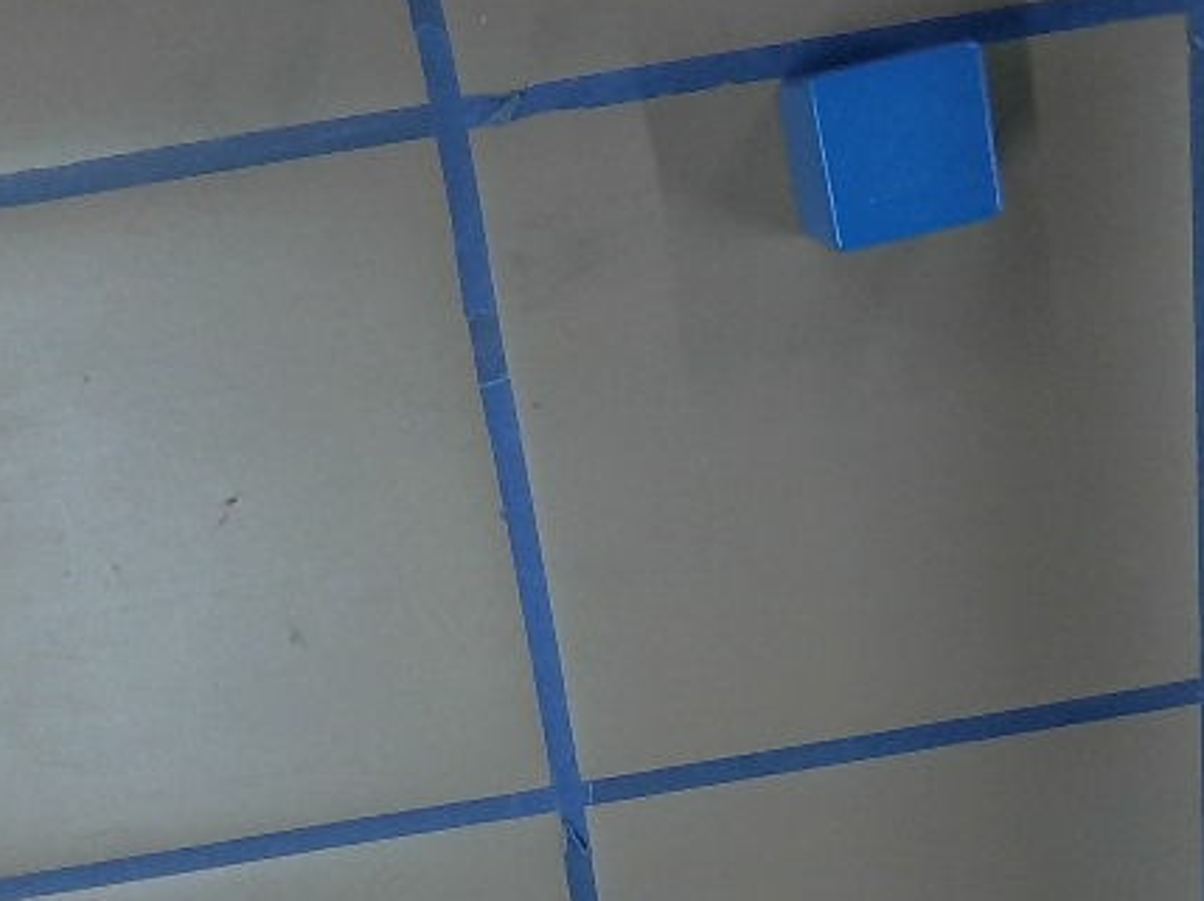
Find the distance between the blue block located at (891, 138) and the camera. 36.7 cm
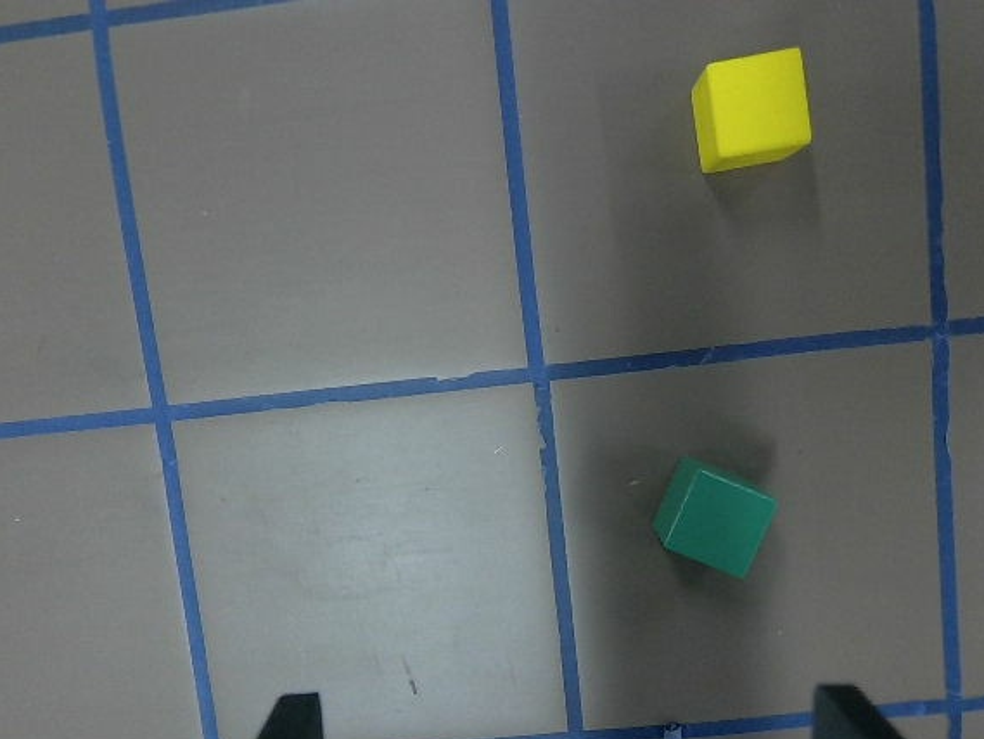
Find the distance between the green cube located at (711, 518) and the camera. 44.9 cm
